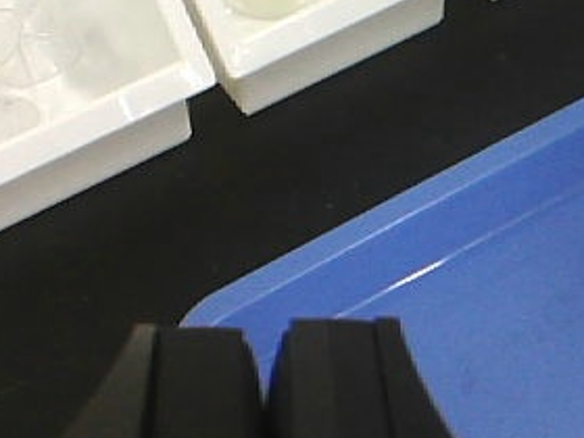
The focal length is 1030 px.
In the real scene, the spot at (228, 303) and the spot at (432, 290) are separated by 4 in, point to point.
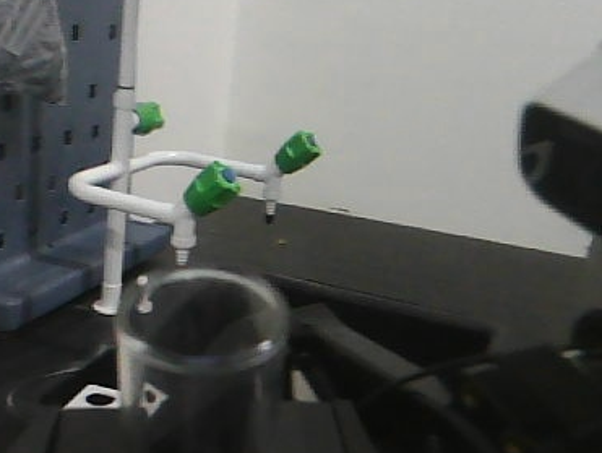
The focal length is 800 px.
In the real scene, the spot at (380, 99) and the spot at (581, 77) are separated by 54 in, point to point.
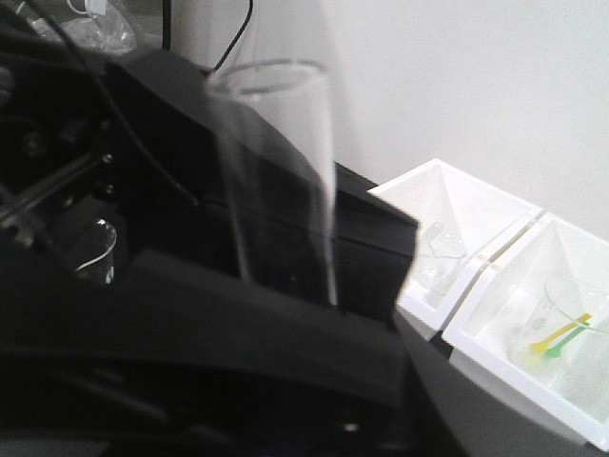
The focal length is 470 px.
In the real scene, the spot at (293, 97) and the spot at (405, 399) are separated by 2 in, point to point.
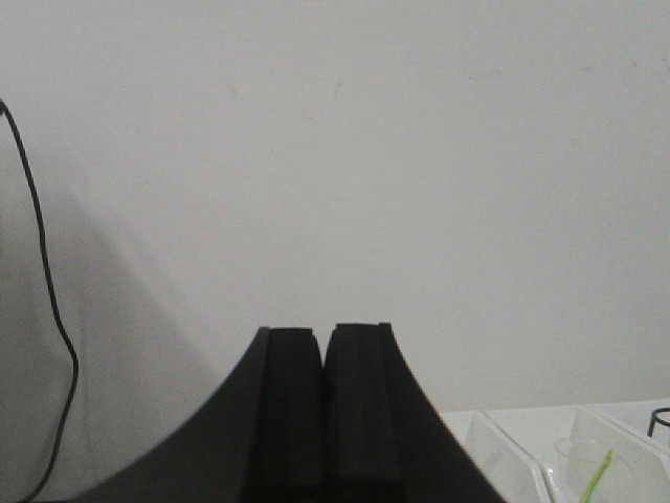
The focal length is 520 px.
In the real scene, the spot at (556, 130) and the spot at (632, 249) are separated by 9 in, point to point.
